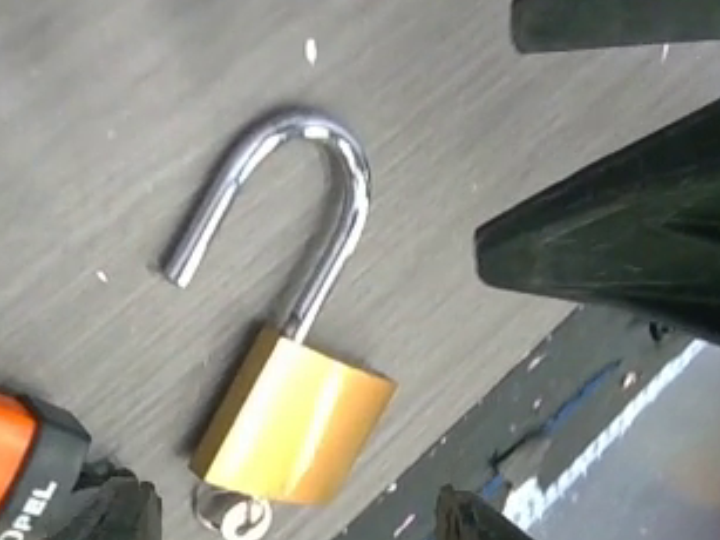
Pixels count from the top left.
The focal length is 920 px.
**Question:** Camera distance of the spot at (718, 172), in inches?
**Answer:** 5.9 inches

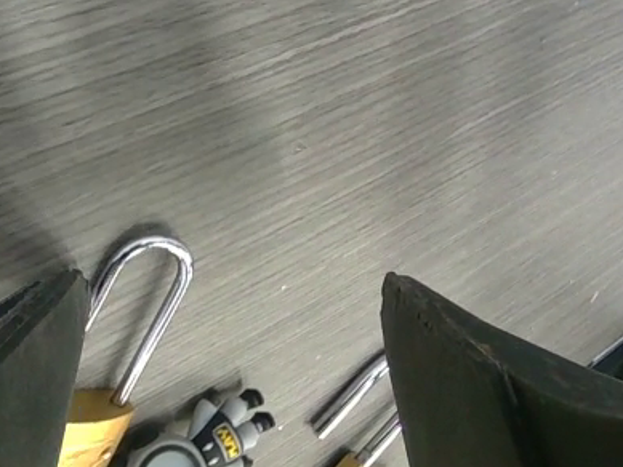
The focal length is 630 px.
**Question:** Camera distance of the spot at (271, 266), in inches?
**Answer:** 7.7 inches

